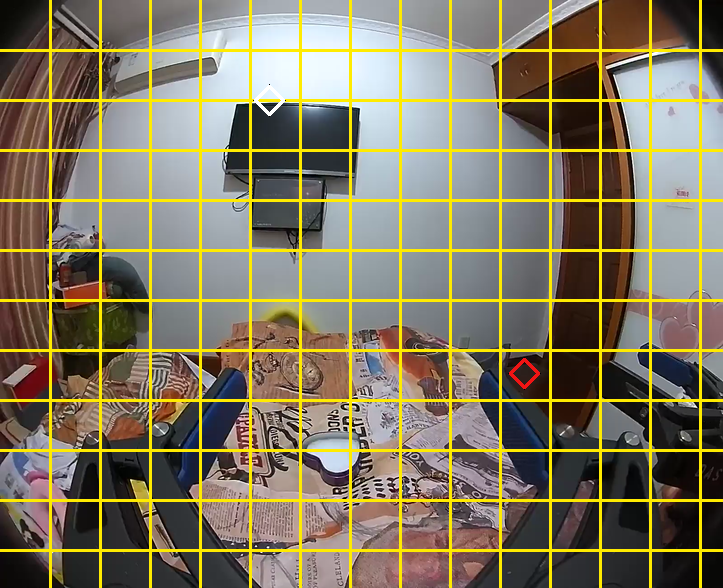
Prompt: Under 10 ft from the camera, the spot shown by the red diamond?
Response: yes

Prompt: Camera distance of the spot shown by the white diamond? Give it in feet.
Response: 4.3 ft

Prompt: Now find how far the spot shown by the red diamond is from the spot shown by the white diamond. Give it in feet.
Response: 8.8 ft

